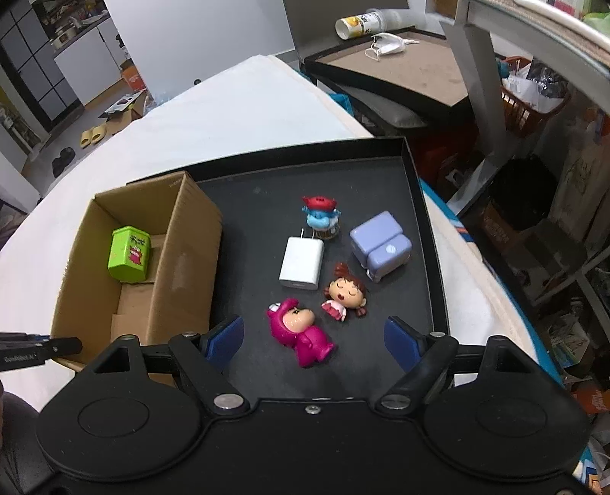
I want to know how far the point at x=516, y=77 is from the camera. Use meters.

It's about 0.354 meters away.

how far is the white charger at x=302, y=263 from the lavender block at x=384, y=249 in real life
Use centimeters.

About 8.0 centimeters, straight-line.

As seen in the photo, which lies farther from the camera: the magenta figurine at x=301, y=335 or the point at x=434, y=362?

It's the magenta figurine at x=301, y=335.

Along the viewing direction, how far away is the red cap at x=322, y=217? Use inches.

Somewhere near 10.7 inches.

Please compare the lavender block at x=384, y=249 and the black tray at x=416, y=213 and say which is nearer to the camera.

That would be the lavender block.

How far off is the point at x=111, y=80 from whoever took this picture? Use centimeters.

The camera is 171.2 centimeters from the point at x=111, y=80.

